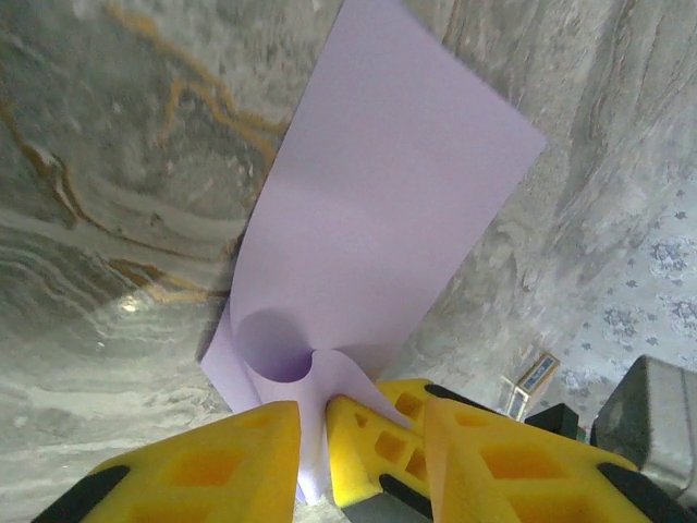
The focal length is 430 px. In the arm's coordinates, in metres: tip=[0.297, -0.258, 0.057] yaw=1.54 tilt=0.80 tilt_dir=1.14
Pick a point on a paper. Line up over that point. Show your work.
Paper: at (403, 155)
Where the gripper would land: (252, 315)
Error right in the picture ≈ 0.055 m
Error up in the picture ≈ 0.029 m
Picture right, in the arm's axes = (cos(yaw), sin(yaw)) = (cos(1.54), sin(1.54)) = (0.031, 1.000)
Picture up, in the arm's axes = (-sin(yaw), cos(yaw)) = (-1.000, 0.031)
Move = error right · picture right + error up · picture up = 0.055 · (0.031, 1.000) + 0.029 · (-1.000, 0.031) = (-0.027, 0.056) m
Goal = tip + move = (0.297, -0.258) + (-0.027, 0.056) = (0.270, -0.202) m
Distance to move = √((-0.027)² + 0.056²) = 0.062 m
Already lined up (within 0.02 m)? 0.062 ≥ 0.02, so no
